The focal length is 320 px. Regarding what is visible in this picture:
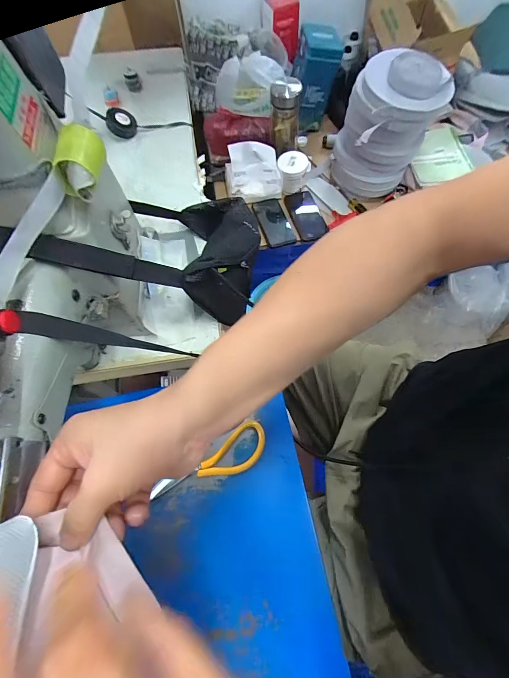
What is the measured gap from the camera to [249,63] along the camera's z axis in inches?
31.55

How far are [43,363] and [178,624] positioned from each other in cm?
23.4

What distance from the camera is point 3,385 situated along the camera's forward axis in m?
0.261

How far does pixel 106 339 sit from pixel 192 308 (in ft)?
0.506

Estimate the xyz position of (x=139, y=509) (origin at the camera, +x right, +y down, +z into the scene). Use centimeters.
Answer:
(-8.1, 12.0, 22.8)

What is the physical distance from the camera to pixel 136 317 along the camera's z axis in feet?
1.377

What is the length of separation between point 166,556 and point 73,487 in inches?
9.00

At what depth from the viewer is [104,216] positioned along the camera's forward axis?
15.17 inches

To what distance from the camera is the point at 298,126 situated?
982 millimetres

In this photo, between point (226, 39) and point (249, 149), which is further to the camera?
point (226, 39)

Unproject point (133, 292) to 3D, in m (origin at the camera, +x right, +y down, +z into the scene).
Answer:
(-0.156, -0.061, 0.418)

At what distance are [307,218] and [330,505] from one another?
0.654 m

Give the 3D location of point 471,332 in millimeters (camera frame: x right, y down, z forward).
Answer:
(754, -24, 1126)

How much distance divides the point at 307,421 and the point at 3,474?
1.479ft

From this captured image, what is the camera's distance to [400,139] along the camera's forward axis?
2.328ft

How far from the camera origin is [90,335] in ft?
1.068

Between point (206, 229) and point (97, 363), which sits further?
point (206, 229)

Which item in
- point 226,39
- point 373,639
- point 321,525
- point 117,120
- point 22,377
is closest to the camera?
point 22,377

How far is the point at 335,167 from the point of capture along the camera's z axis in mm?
841

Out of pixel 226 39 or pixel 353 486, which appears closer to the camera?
pixel 353 486

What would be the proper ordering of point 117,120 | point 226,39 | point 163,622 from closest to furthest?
point 163,622
point 117,120
point 226,39

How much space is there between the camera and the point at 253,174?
0.810 m

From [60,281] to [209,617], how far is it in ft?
1.405
